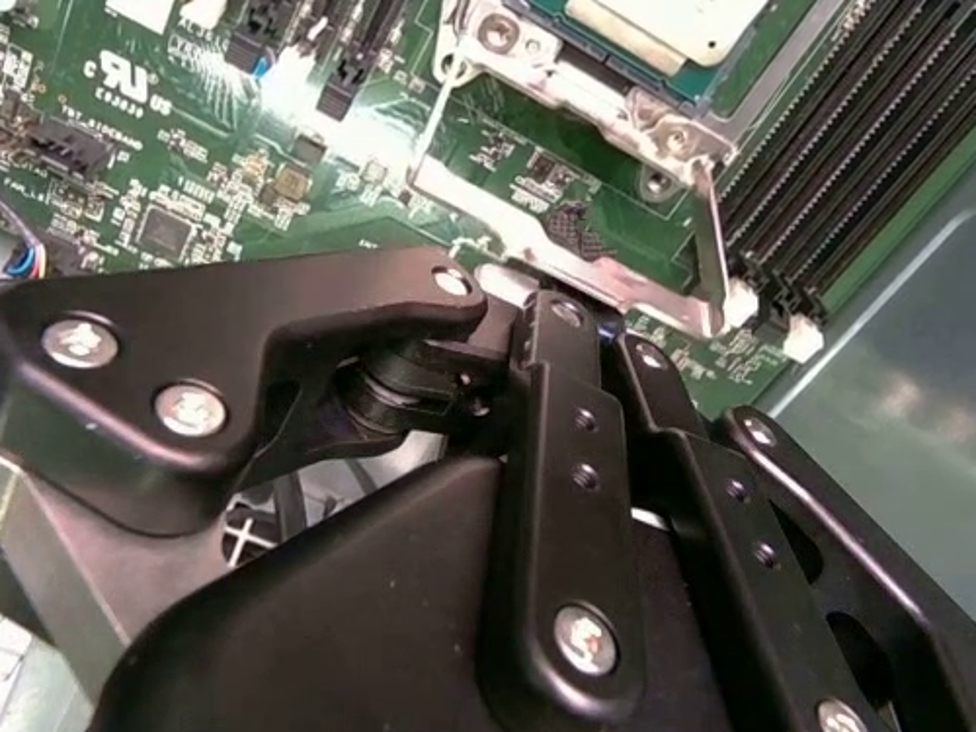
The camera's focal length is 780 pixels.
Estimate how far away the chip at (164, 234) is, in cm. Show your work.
Actual span ≈ 1.1 cm
Opposite edges: (143, 225), (185, 244)
Span in the image = √((185 − 143)² + (244 − 225)²) = 46 px
Depth = focal length × actual span ÷ span in the image = 780 × 1.1 ÷ 46 = 18.7 cm
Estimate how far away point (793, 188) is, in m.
0.185
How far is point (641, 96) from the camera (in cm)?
17.4
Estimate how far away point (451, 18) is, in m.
0.167
